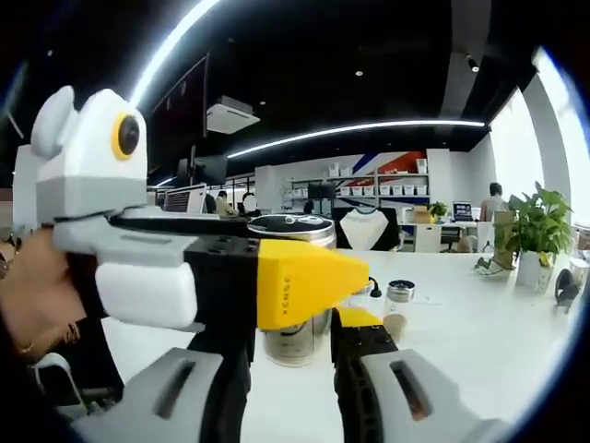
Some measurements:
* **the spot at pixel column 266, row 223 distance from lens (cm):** 9
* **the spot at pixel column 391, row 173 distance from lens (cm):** 441
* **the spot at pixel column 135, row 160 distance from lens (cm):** 8
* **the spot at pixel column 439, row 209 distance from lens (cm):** 237
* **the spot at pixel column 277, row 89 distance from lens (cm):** 252
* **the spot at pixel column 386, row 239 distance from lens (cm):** 109
